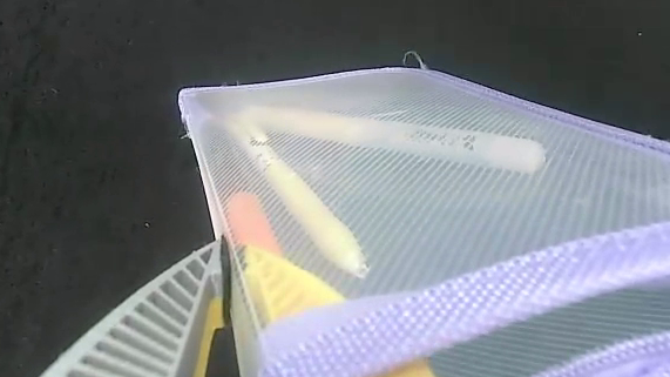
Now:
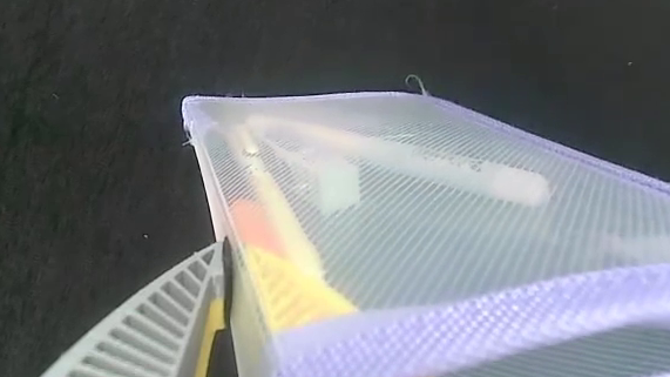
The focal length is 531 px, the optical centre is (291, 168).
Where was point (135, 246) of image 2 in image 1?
[137, 234]
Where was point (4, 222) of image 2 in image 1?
[9, 215]
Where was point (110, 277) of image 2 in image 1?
[114, 266]
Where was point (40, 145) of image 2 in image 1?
[41, 138]
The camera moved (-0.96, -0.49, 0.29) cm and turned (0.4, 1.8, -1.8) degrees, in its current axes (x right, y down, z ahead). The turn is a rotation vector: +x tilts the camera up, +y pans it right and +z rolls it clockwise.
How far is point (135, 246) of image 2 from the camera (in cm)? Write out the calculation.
Same point in image 1: (137, 234)
Lens distortion: small
Without the rotation = (137, 234) rotated by (-0.4, -1.8, 1.8) degrees = (117, 233)
Disparity in x = 117 - 135 = -18 px
Pixels from centre = 117 - 291 = -174 px
Depth = (focal length * move right - pixels from centre * move ahead) / disparity = (531 * (-0.96) - (-174) * 0.29) / (-18) = (-509.76 - (-50.46)) / (-18) = -459.3 / (-18) = 25.5 cm
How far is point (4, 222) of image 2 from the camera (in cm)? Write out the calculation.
Same point in image 1: (9, 215)
Lens distortion: small
Without the rotation = (9, 215) rotated by (-0.4, -1.8, 1.8) degrees = (-14, 210)
Disparity in x = -14 - 4 = -18 px
Pixels from centre = -14 - 291 = -305 px
Depth = (focal length * move right - pixels from centre * move ahead) / disparity = (531 * (-0.96) - (-305) * 0.29) / (-18) = (-509.76 - (-88.45)) / (-18) = -421.31 / (-18) = 23.4 cm
